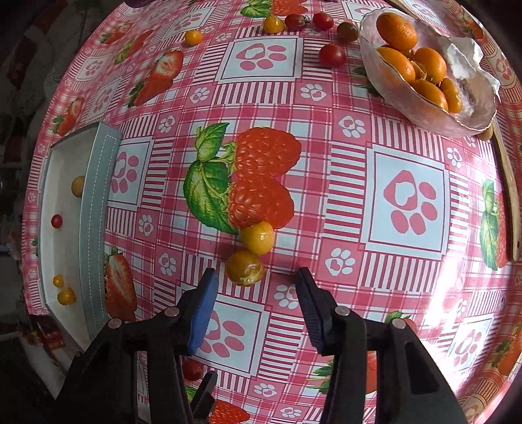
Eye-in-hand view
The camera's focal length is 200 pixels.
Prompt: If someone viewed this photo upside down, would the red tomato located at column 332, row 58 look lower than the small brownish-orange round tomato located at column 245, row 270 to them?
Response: Yes.

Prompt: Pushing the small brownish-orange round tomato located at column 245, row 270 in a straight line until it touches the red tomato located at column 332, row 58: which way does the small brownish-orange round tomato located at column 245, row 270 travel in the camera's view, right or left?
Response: Right.

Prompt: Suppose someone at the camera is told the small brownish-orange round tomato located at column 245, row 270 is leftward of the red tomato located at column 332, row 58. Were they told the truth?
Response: Yes.

